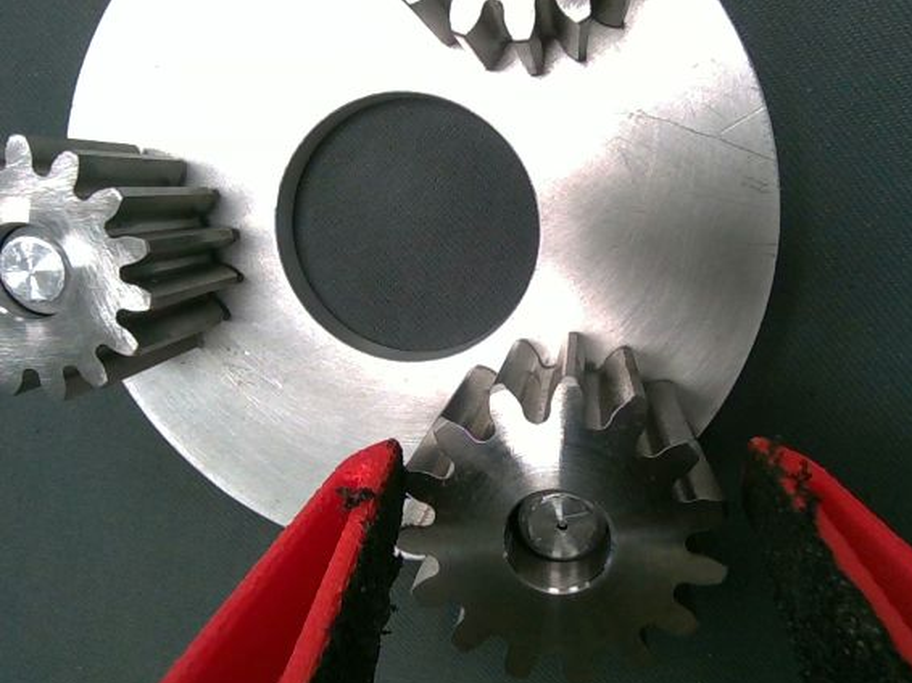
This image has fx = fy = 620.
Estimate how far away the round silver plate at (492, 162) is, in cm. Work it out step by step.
Real size ≈ 10.3 cm
Edge pixels: (221, 223), (762, 102)
Size in pixels = √((762 − 221)² + (223 − 102)²) = 554 px
Distance from the camera = focal length × real size / size in pixels = 620 × 10.3 / 554 = 11.5 cm
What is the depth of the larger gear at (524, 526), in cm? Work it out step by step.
Real size ≈ 4.6 cm
Edge pixels: (418, 575), (700, 448)
Size in pixels = √((700 − 418)² + (575 − 448)²) = 309 px
Distance from the camera = focal length × real size / size in pixels = 620 × 4.6 / 309 = 9.2 cm
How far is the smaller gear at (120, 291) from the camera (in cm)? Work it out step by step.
Real size ≈ 3.8 cm
Edge pixels: (120, 145), (120, 379)
Size in pixels = 379 − 145 = 234 px
Distance from the camera = focal length × real size / size in pixels = 620 × 3.8 / 234 = 10.1 cm
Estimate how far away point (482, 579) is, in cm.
9.3
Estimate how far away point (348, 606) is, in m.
0.066
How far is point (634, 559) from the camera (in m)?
0.093
